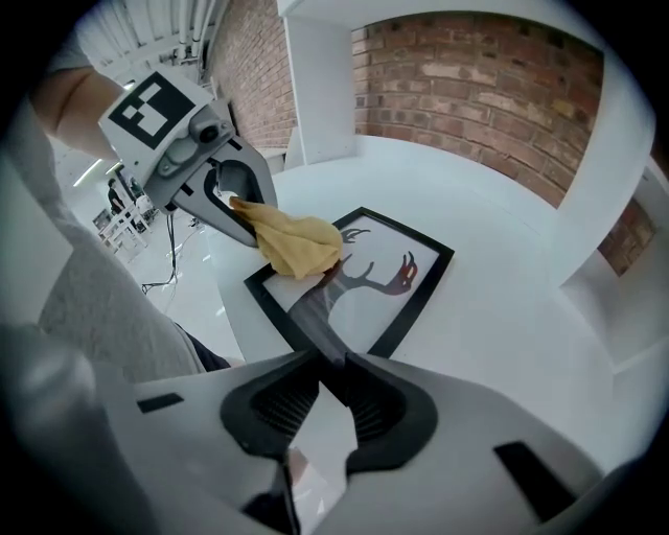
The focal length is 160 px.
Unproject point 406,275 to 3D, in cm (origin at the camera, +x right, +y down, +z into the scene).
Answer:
(7.8, 0.2, 16.2)

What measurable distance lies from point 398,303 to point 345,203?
0.684 feet

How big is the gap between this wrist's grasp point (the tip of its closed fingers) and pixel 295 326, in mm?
41

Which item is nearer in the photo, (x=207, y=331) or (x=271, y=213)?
(x=271, y=213)

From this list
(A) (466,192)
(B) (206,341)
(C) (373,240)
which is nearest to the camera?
(C) (373,240)

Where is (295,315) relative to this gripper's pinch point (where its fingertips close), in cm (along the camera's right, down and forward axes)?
(-2.9, -1.4, 3.6)

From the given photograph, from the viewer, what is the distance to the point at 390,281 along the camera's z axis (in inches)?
6.23

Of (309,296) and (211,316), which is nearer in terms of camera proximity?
(309,296)

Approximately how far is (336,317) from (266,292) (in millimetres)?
79

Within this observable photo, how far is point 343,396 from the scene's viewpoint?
0.323 ft

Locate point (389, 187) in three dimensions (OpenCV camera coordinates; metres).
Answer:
(0.123, -0.192, 0.315)

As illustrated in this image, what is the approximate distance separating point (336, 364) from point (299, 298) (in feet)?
0.231

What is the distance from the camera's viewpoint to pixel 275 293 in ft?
0.518

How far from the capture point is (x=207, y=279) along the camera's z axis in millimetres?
1160

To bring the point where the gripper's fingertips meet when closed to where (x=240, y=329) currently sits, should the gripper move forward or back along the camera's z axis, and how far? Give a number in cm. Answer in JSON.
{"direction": "forward", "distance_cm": 3.1}

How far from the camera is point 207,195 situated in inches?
4.51

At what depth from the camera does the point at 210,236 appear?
0.246m

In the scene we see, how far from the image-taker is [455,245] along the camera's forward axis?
0.636ft

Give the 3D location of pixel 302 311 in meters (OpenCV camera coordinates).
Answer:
(-0.030, 0.036, 0.144)

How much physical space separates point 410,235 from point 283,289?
0.578 ft

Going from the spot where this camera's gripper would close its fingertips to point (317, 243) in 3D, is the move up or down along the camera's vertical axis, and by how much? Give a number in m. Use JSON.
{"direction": "up", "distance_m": 0.083}

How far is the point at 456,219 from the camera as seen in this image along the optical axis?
233 millimetres

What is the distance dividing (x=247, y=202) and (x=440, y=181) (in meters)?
0.474

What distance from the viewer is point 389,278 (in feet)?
0.527

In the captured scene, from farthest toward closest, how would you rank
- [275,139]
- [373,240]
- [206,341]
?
1. [275,139]
2. [206,341]
3. [373,240]

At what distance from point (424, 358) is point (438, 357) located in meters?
0.013
